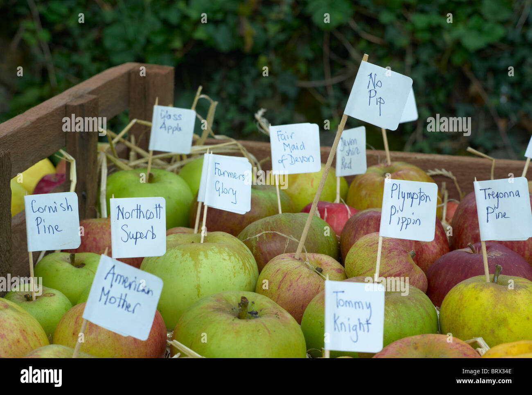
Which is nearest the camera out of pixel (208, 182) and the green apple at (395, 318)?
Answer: green apple at (395, 318)
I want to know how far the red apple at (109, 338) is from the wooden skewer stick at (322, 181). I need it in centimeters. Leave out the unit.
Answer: 18.3
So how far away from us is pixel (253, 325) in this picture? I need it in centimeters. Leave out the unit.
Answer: 50.8
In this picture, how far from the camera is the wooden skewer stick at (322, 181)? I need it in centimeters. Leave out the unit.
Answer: 59.6
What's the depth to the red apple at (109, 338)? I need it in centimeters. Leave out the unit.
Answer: 51.9
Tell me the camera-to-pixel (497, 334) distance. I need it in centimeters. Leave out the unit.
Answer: 53.6
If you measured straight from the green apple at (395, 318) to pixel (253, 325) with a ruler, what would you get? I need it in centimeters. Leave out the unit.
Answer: 9.4
